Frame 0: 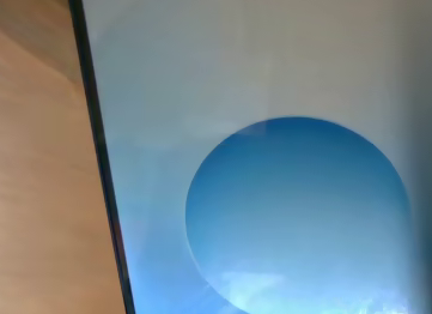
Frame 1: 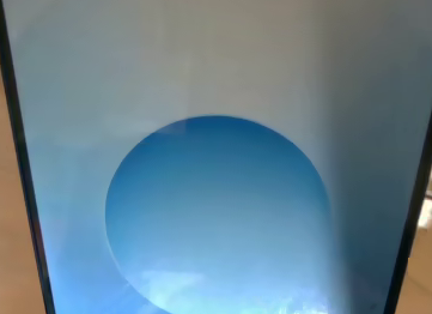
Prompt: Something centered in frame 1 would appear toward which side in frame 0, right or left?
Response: Right

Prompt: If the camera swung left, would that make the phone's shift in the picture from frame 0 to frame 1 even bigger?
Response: No

